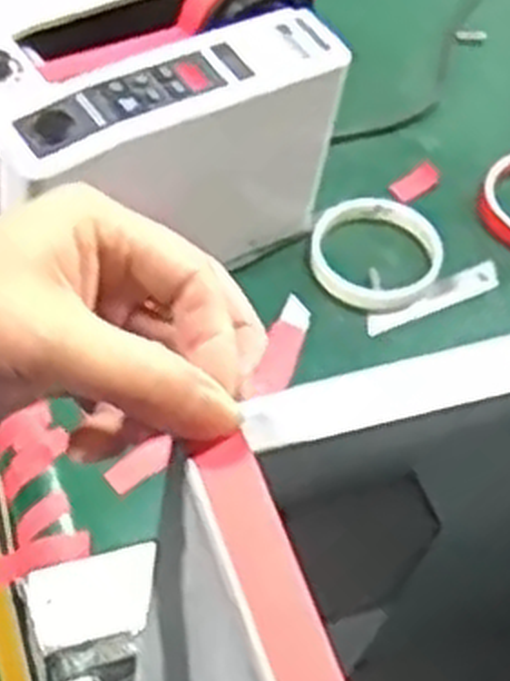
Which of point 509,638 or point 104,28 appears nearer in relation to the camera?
point 509,638

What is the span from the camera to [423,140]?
0.83 meters

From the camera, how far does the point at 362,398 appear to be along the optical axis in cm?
31.2

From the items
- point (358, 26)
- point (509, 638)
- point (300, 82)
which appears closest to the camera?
point (509, 638)

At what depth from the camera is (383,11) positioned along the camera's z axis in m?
0.90

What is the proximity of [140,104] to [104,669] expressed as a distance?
0.30m

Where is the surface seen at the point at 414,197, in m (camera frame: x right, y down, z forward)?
(0.109, -0.099, 0.791)

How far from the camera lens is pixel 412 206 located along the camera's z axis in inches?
30.81

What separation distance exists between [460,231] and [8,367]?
55.2cm

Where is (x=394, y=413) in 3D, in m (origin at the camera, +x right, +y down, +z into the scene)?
(0.038, 0.020, 0.311)

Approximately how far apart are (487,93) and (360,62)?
0.324 ft

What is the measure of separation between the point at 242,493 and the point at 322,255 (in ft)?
1.59

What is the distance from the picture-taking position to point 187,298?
29.8cm

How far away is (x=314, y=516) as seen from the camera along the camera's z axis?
0.40 m

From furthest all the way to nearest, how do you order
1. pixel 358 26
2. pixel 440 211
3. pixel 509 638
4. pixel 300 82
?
pixel 358 26 → pixel 440 211 → pixel 300 82 → pixel 509 638

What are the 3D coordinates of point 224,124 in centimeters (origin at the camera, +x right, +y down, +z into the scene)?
(-1.8, -12.0, 62.5)

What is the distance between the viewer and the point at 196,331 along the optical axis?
11.83 inches

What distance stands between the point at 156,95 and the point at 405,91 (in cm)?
29.5

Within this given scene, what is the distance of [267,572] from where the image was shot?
278mm

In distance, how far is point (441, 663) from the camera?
1.807 ft

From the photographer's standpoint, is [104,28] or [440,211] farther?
[440,211]

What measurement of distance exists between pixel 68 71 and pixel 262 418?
15.21 inches
